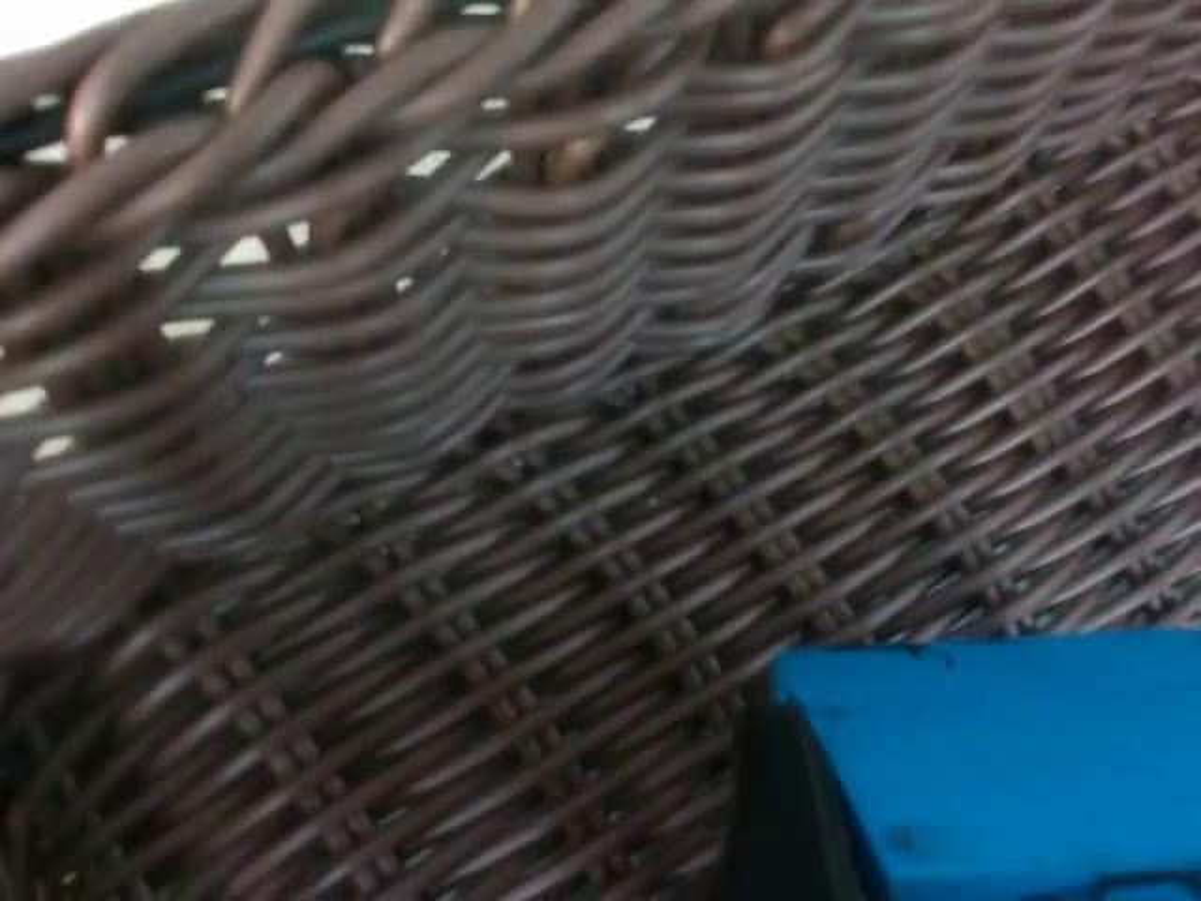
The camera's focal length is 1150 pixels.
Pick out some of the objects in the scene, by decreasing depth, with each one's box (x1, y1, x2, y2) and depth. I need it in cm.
1. brown wicker basket: [0, 0, 1201, 899]; 13.7 cm
2. blue box: [773, 631, 1201, 901]; 10.3 cm

